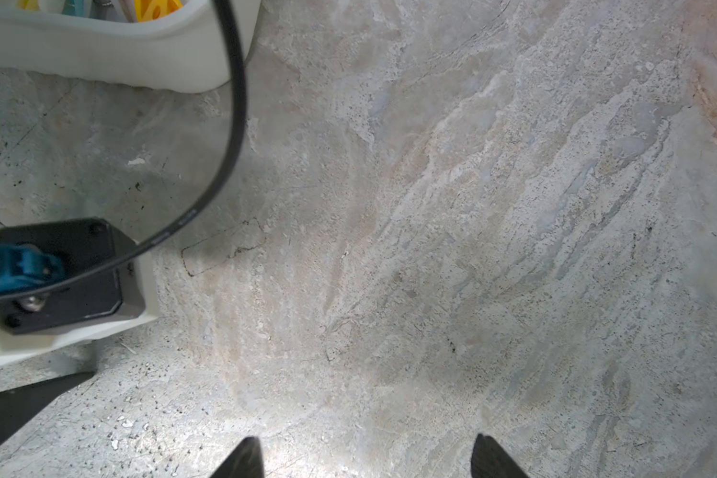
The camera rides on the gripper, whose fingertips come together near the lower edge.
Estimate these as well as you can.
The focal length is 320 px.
gripper to the white storage box at (165, 52): go left or go right?
left
What is the vertical displacement of the white storage box at (165, 52) from the gripper axis in the gripper's own frame in inches?
4.3 up
If the gripper moves 3 inches in the direction it points, is it still short of the white storage box at (165, 52), or not? Write 1 for yes and 0 for no.
1
